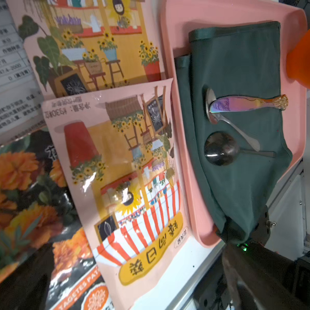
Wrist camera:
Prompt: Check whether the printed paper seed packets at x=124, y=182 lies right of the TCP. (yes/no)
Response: no

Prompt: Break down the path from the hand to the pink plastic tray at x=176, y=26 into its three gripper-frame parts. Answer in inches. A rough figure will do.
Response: right: 1 inch / up: 4 inches / forward: 5 inches

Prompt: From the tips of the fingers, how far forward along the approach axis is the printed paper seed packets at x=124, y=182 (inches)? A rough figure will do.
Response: about 2 inches

